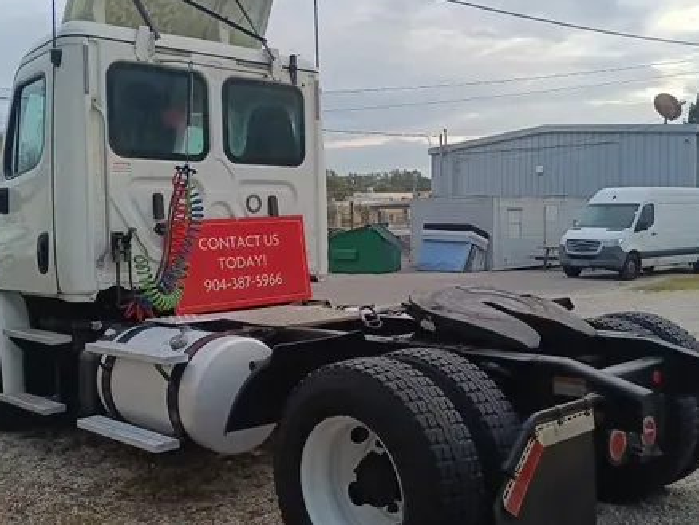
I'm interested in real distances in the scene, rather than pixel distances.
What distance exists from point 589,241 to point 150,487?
70.3 ft

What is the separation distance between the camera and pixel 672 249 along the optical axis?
87.9 ft

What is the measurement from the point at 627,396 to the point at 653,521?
151 centimetres

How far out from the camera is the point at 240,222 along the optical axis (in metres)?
6.38

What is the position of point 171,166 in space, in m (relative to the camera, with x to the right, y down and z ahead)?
(-1.20, -0.64, 6.30)

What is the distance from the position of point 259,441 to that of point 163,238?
1756 millimetres

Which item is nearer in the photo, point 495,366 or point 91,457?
point 495,366

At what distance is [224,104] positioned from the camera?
6.58 m

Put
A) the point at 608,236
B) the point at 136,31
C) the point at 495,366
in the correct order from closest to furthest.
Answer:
the point at 495,366
the point at 136,31
the point at 608,236

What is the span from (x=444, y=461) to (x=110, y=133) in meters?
3.60

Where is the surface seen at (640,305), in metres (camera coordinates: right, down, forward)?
(5.20, 0.77, 16.80)

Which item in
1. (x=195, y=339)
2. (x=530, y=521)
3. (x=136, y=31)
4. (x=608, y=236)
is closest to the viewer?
(x=530, y=521)

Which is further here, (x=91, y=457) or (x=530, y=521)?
(x=91, y=457)

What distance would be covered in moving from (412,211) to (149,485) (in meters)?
26.1

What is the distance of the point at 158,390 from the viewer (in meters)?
5.26

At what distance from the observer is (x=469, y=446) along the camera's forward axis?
3447 mm

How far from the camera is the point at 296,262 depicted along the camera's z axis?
6.64 m

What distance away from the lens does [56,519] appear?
506 centimetres

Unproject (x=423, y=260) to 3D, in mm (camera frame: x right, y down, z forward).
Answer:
(2369, -52, 29977)

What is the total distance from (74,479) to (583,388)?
340 cm

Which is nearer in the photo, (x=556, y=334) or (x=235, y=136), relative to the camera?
(x=556, y=334)

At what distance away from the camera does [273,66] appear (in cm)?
688

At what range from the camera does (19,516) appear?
5.12m
